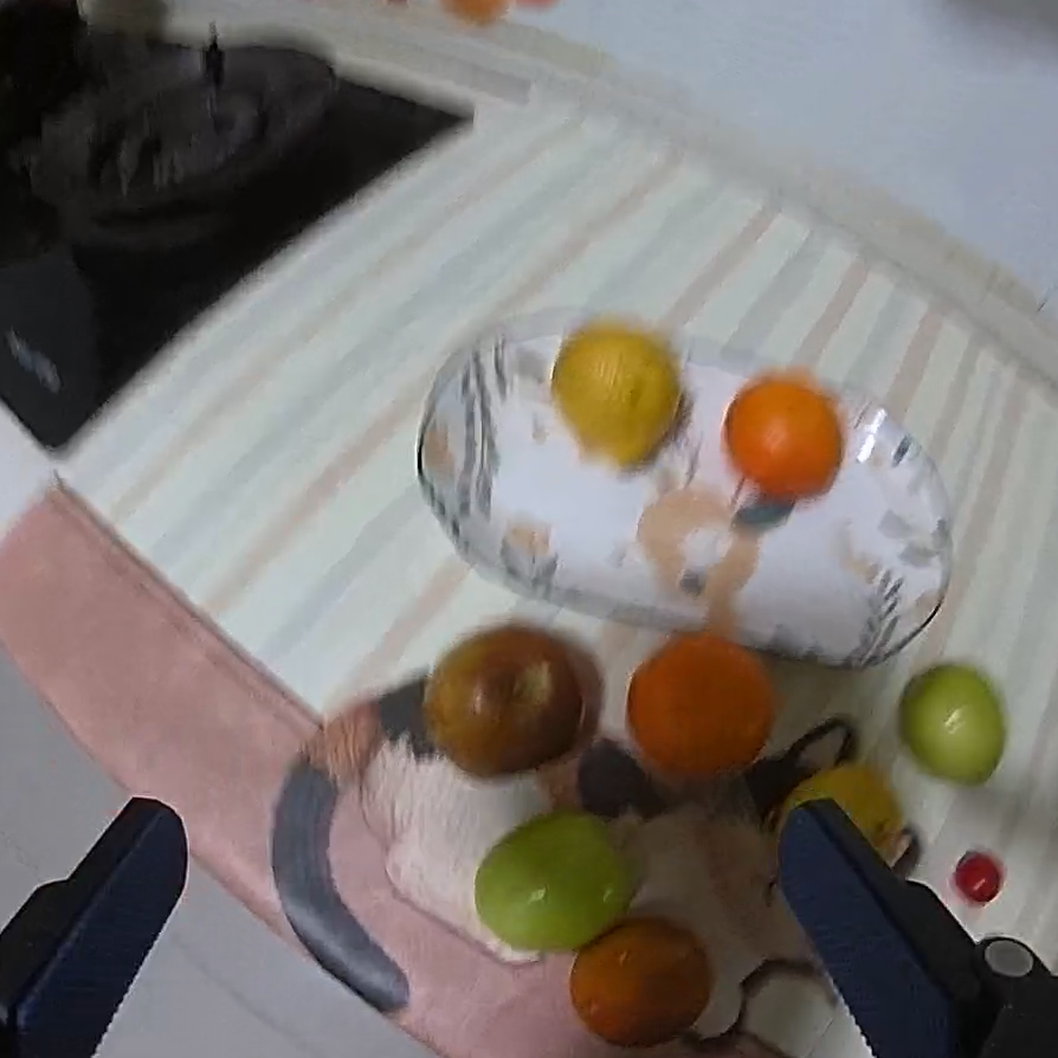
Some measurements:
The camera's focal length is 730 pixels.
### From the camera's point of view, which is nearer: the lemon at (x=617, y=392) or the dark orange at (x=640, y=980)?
dark orange

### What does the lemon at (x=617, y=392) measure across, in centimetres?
6.4

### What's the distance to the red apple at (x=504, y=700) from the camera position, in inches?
10.5

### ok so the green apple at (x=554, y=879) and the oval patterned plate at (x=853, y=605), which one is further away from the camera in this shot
oval patterned plate

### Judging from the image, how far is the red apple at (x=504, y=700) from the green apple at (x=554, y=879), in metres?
0.070

